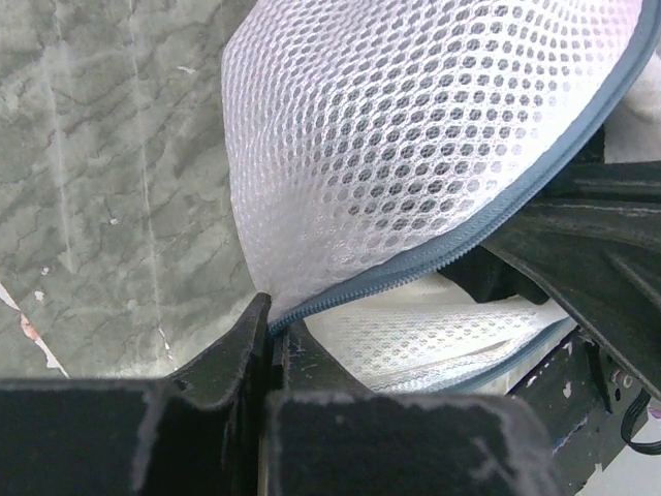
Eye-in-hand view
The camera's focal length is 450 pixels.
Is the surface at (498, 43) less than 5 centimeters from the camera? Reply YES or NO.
NO
